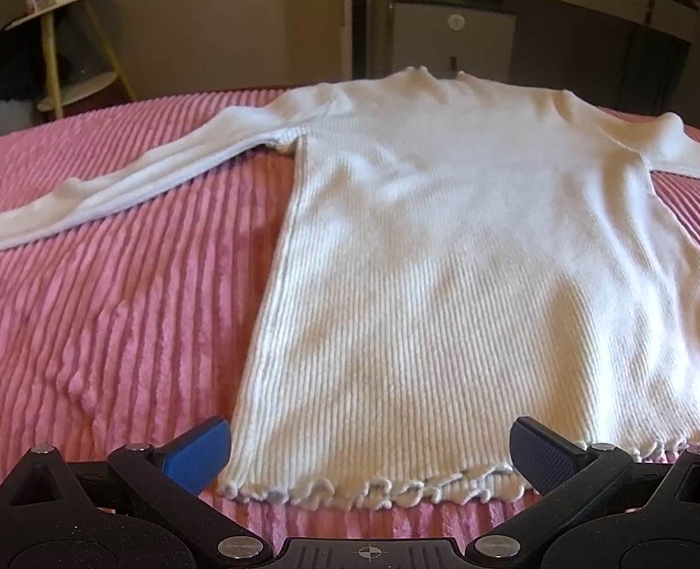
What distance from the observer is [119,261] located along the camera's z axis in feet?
1.010

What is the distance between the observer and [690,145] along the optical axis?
458 millimetres

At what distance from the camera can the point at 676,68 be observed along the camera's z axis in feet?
3.957

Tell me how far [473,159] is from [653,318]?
0.736 feet

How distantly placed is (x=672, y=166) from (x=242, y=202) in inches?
19.78

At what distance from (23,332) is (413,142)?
39.2 centimetres

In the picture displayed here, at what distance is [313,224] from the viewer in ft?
1.045

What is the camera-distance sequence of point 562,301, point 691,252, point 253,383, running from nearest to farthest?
point 253,383
point 562,301
point 691,252

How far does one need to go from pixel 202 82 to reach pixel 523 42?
1.431 m

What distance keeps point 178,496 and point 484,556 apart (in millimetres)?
57

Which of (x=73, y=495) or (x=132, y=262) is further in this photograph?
(x=132, y=262)

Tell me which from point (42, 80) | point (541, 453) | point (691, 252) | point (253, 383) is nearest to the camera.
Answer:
point (541, 453)

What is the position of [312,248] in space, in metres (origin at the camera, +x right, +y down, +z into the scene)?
(-0.026, -0.025, 0.302)

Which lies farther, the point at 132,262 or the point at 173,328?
the point at 132,262

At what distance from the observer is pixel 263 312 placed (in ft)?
0.871

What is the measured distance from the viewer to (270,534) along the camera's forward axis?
0.592 feet

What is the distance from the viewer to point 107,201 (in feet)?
1.175

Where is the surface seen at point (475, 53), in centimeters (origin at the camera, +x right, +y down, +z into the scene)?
(40.4, -77.3, 126.8)

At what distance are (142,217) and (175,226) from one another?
0.137 feet

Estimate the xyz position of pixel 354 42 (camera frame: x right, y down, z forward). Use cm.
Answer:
(0.7, -88.3, 142.3)

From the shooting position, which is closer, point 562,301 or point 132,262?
point 562,301

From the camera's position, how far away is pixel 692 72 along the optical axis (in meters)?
1.124

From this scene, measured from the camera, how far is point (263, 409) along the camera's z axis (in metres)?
0.225
